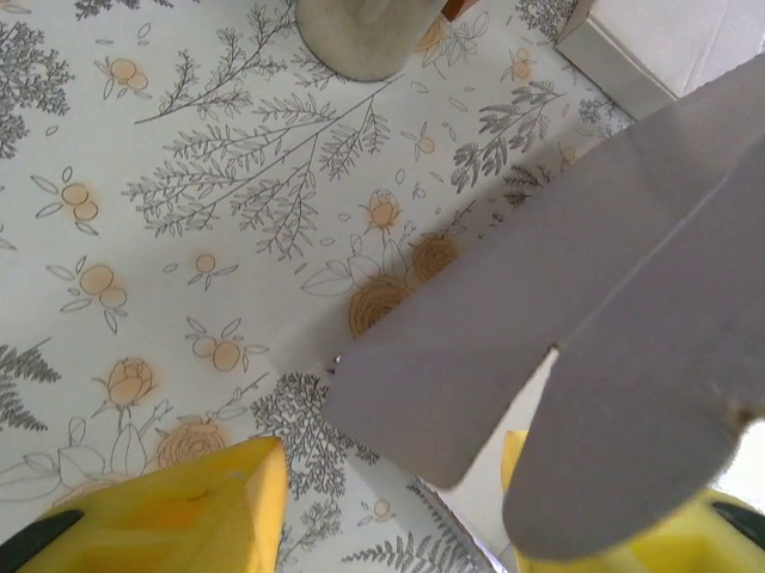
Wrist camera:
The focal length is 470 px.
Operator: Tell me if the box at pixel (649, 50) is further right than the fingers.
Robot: Yep.
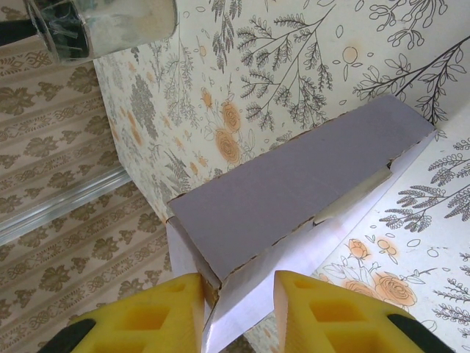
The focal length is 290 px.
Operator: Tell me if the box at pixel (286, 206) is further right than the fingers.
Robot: Yep.
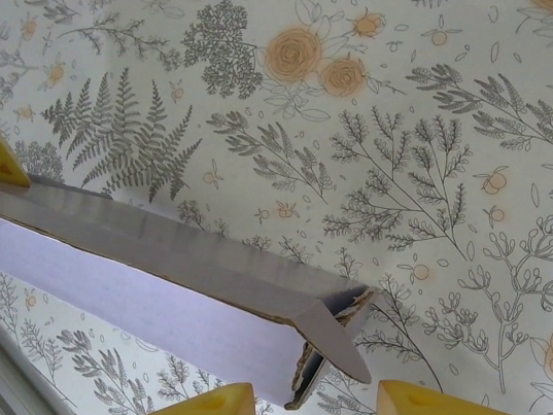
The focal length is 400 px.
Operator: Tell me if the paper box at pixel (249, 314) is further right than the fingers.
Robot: Nope.
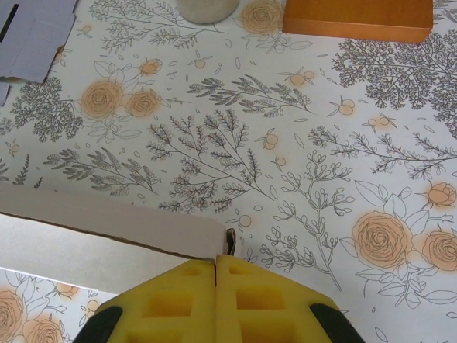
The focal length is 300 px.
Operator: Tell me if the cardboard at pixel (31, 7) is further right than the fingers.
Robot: Nope.
